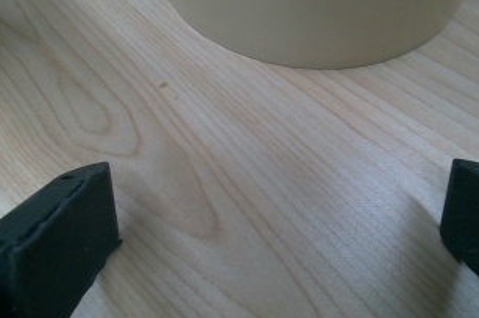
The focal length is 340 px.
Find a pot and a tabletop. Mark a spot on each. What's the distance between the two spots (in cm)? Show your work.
Pot: at (317, 8), depth ≈ 10.1 cm
Tabletop: at (247, 166), depth ≈ 10.5 cm
Offset across the image ≈ 5.2 cm
Depth offset = 10.5 - 10.1 = 0.4 cm
Straight-line distance = √(offset across the image² + depth offset²) = √(5.2² + 0.4²) = 5.2 cm
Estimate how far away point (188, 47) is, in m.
0.13
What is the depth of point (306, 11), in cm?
10.2
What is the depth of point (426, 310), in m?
0.09
